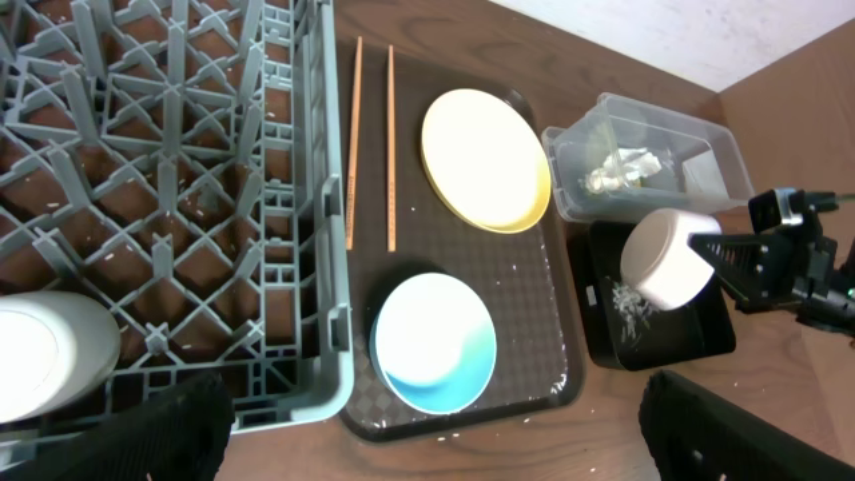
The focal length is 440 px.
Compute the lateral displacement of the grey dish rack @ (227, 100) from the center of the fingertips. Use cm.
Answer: left by 17.8 centimeters
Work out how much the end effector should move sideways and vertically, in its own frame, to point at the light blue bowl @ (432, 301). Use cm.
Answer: right by 0.1 centimeters / down by 16.2 centimeters
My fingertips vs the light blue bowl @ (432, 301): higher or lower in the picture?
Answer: lower
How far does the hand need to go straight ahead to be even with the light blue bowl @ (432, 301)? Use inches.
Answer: approximately 10.9 inches
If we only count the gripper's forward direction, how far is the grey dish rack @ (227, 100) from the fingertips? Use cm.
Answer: approximately 32.2 centimeters
